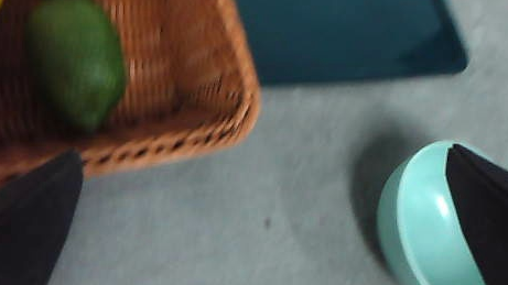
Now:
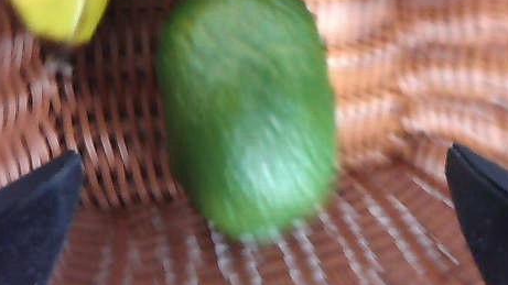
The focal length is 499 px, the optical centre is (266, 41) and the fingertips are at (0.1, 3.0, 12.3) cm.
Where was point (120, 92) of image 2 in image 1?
[1, 79]
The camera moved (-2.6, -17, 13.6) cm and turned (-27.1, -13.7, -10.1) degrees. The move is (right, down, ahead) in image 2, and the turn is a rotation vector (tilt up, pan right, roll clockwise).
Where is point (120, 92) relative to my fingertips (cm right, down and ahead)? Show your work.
Same point in image 1: (1, 79)
Lens distortion: small
Without the rotation = (1, 79) rotated by (27.1, 13.7, 10.1) degrees = (141, -199)
Disparity in y = -199 - 92 = -291 px
Pixels from centre = -199 - 41 = -240 px
Depth = (focal length × move down - pixels from centre × move ahead) / disparity = (499 × (-17) - (-240) × 13.6) / (-291) = (-8483 - (-3264)) / (-291) = -5219 / (-291) = 17.9 cm
Right of the camera = (x - centre x) × depth / focal length = (120 - 266) × 17.9 / 499 = -5.2 cm
Down from the camera = (y - centre y) × depth / focal length = (92 - 41) × 17.9 / 499 = 1.8 cm
From the fingertips = (right, down, depth) - fingertips = (-5.2, 1.8, 17.9) - (0.1, 3.0, 12.3) = (-5.3, -1.2, 5.6) cm
Between the fingers? no
